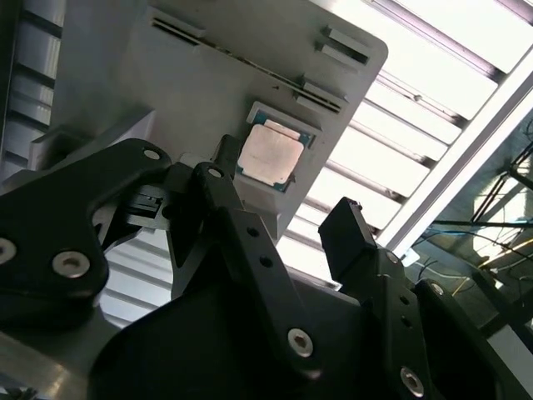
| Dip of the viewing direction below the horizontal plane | 59° |
